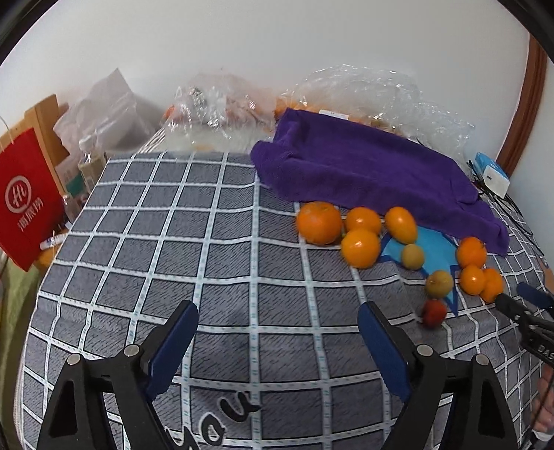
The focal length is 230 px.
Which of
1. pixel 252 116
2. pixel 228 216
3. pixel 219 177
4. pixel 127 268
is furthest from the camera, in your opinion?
pixel 252 116

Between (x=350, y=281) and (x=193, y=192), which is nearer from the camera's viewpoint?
(x=350, y=281)

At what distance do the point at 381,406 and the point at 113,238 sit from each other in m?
0.258

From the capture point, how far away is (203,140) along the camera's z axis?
0.972 feet

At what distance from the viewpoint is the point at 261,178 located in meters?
0.236

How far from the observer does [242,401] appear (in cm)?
10.0

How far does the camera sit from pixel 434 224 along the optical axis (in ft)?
0.746

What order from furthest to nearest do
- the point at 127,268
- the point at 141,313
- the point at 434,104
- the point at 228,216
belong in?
the point at 434,104
the point at 228,216
the point at 127,268
the point at 141,313

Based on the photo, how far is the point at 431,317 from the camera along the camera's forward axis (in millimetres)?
138

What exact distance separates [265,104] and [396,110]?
0.287 metres

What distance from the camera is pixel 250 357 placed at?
0.121 meters

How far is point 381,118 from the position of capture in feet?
1.349

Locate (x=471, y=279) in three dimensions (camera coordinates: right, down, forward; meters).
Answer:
(0.198, 0.050, 0.162)

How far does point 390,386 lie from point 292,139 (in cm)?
27.1

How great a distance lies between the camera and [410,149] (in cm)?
35.8

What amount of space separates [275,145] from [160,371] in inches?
8.52

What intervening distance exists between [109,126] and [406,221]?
1.749 ft

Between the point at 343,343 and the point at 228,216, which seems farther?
the point at 228,216

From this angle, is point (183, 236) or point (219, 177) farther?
point (219, 177)

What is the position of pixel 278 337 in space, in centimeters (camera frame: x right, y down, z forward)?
(0.1, 7.2, 13.3)

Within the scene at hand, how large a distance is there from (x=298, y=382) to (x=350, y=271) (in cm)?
10.2

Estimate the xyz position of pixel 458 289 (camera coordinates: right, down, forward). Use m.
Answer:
(0.190, 0.063, 0.174)

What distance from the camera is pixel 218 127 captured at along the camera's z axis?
308 millimetres
